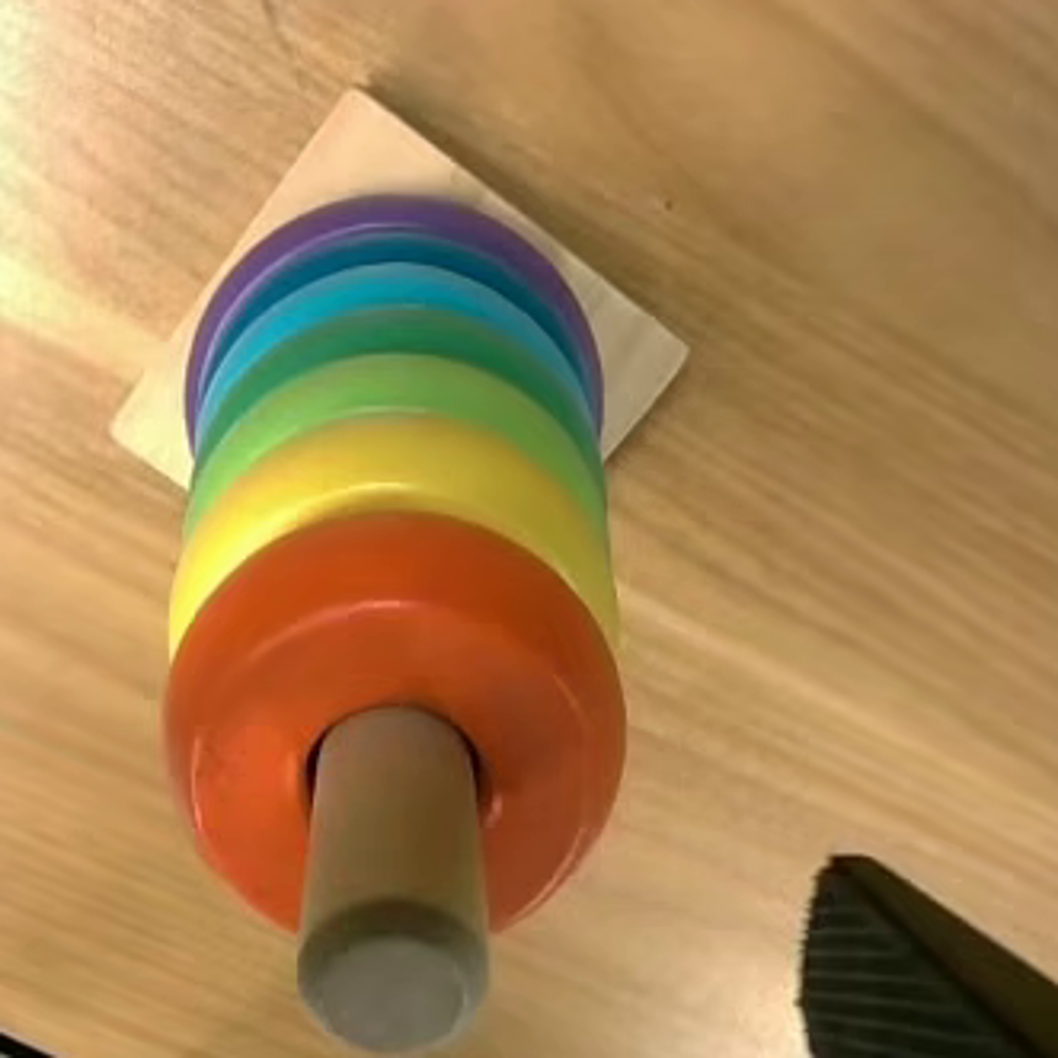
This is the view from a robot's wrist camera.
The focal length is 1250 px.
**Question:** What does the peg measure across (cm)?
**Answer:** Roughly 1.4 centimeters

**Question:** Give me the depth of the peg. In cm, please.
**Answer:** Roughly 9.9 centimeters

